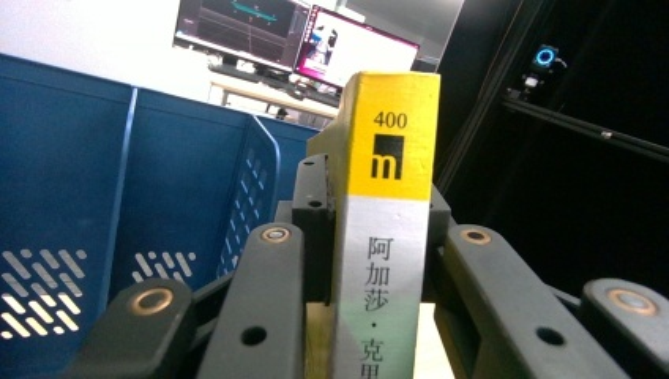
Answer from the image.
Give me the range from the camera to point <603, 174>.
45.9 in.

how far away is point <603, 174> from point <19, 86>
57.9 in.

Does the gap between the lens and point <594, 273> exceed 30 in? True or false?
True.

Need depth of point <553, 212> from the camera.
51.7 in.

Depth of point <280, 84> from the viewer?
70.2 in.

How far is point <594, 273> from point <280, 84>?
61.9 in.

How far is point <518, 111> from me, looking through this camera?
55.0 in.

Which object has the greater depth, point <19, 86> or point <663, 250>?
Point <663, 250>.

